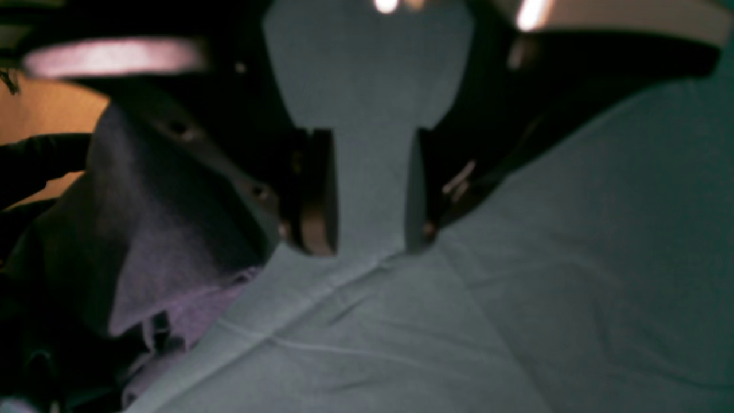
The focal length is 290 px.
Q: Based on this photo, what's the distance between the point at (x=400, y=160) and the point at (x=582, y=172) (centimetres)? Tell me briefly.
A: Measured in 3D, the distance from the point at (x=400, y=160) to the point at (x=582, y=172) is 8.7 cm.
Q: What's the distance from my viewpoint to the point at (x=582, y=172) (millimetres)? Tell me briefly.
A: The z-distance from the camera to the point at (x=582, y=172) is 147 mm.
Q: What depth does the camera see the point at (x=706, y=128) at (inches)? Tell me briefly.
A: The range from the camera to the point at (x=706, y=128) is 5.1 in.
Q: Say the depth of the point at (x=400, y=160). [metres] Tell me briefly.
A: The point at (x=400, y=160) is at a depth of 0.172 m.
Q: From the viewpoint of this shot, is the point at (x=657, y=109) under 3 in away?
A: no
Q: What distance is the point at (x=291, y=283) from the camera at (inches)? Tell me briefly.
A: The point at (x=291, y=283) is at a depth of 8.3 in.
